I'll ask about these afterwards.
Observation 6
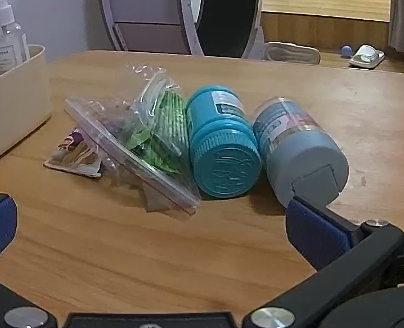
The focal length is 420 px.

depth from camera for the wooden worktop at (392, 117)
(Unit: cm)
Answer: 36.6 cm
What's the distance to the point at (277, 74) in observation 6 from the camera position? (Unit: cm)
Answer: 46.8 cm
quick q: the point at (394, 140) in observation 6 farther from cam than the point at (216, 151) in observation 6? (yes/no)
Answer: yes
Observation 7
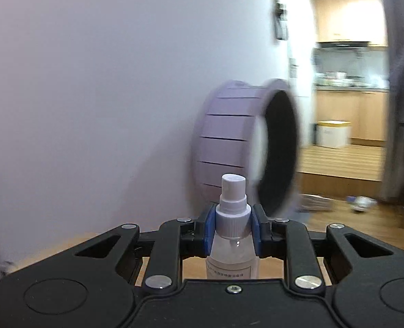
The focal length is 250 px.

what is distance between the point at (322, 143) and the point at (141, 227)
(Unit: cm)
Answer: 255.7 cm
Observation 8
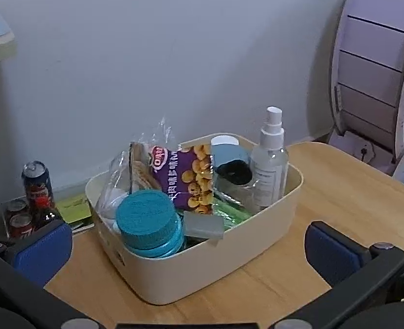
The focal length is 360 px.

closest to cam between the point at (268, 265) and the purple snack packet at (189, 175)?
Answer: the purple snack packet at (189, 175)
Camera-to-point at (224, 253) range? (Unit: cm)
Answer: 30.9 cm
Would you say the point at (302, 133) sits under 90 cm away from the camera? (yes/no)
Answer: no
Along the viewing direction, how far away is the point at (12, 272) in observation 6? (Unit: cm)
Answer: 22.9 cm
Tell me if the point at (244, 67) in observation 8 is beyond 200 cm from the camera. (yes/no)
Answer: no
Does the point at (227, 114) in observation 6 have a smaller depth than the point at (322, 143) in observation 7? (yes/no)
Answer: yes
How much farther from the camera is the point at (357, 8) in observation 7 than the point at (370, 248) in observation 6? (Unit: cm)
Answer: 250.5 cm
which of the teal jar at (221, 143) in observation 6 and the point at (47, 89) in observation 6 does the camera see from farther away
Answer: the point at (47, 89) in observation 6
